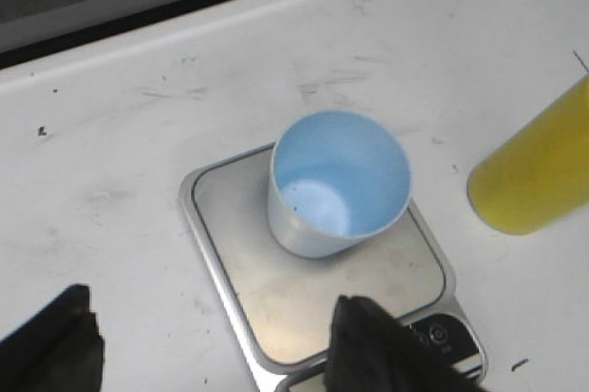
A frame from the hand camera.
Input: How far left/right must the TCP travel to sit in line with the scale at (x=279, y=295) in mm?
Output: right by 36 mm
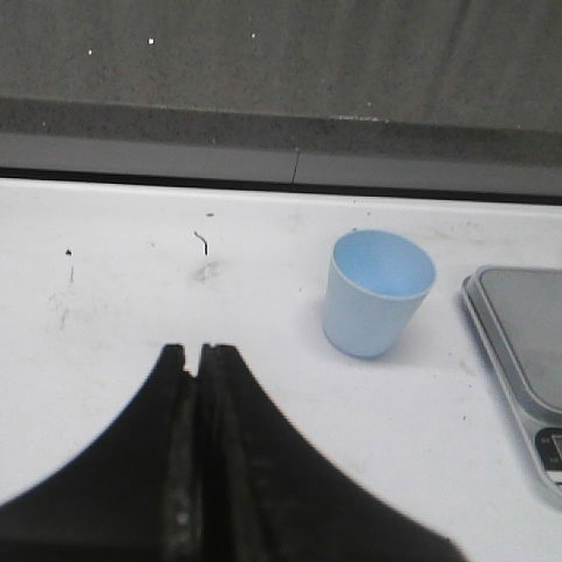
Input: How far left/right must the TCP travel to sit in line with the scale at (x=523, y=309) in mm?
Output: right by 255 mm
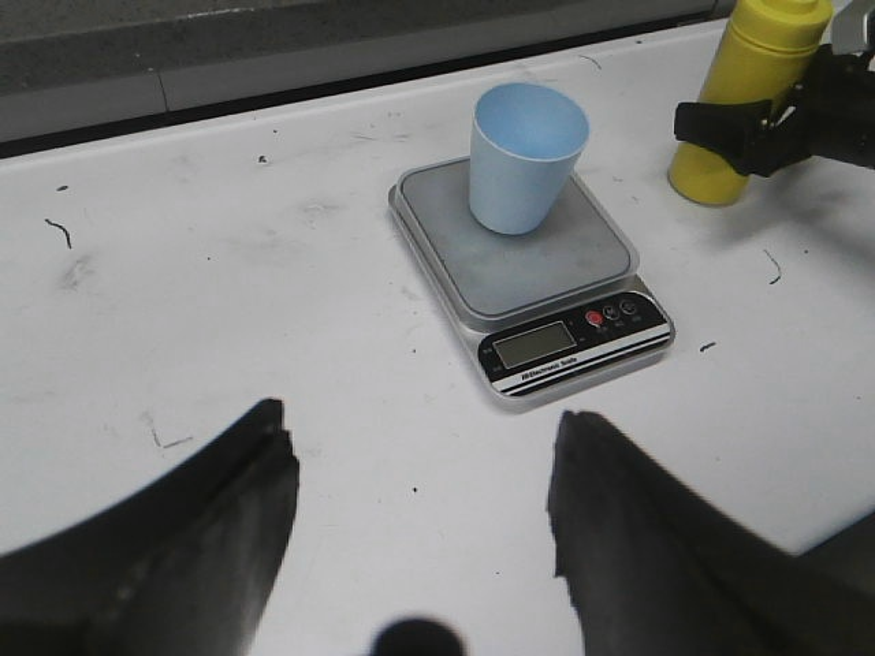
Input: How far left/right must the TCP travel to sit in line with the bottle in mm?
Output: right by 223 mm
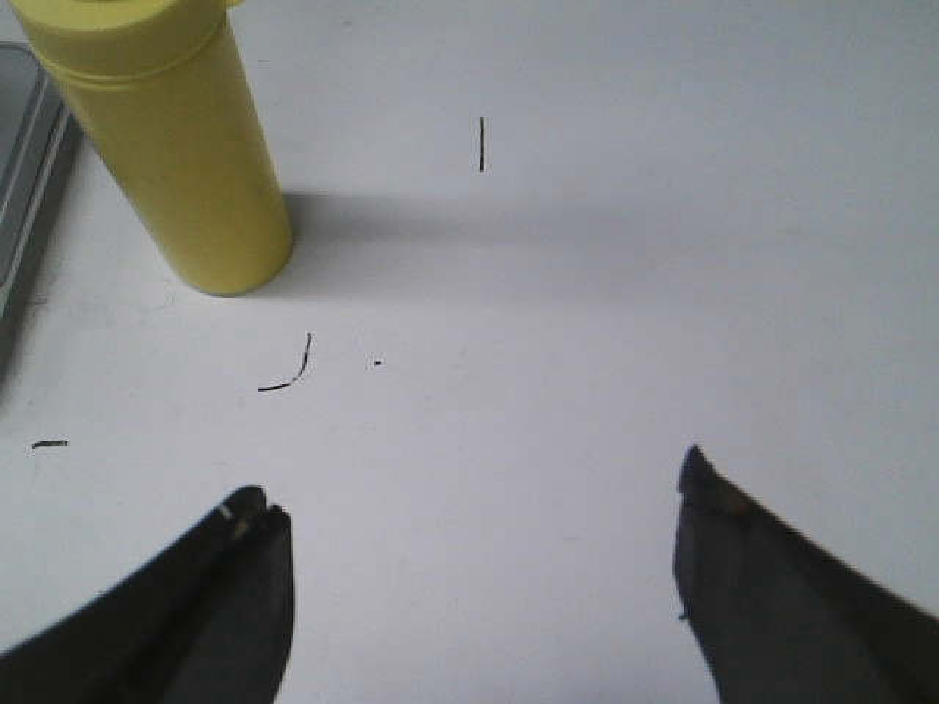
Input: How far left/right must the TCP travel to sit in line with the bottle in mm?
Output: left by 103 mm
